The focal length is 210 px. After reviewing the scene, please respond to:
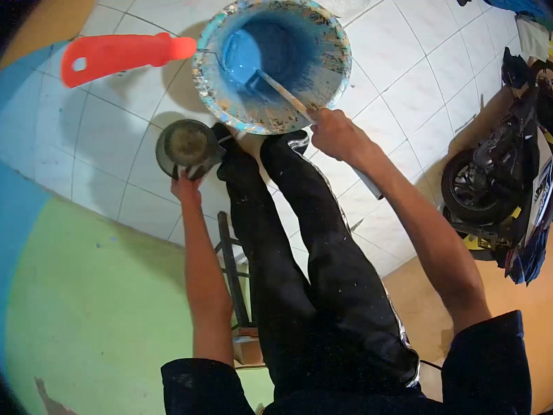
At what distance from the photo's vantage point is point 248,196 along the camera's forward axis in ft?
1.738

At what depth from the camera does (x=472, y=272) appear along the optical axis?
165 mm

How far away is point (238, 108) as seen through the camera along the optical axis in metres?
0.422

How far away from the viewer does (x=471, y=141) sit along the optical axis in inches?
37.25

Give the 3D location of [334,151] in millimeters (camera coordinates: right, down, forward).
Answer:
(77, -75, 270)

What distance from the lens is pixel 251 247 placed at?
17.27 inches

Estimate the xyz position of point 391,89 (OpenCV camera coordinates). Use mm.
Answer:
(437, -468, 653)

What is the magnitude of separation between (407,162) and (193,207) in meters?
1.030

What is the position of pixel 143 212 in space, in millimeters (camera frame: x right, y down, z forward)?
(-626, 17, 860)

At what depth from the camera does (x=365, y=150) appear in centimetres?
24.8

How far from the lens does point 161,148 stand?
0.492 m

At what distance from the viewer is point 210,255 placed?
386 millimetres

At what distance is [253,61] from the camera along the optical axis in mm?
541
